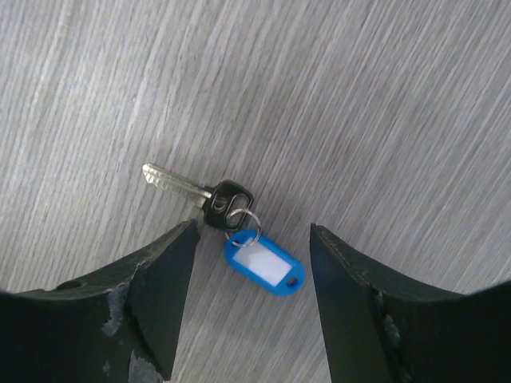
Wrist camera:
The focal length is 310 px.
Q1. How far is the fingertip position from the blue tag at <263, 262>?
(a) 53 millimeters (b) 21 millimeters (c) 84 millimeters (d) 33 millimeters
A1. b

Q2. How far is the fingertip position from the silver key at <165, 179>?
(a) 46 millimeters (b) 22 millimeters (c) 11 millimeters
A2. a

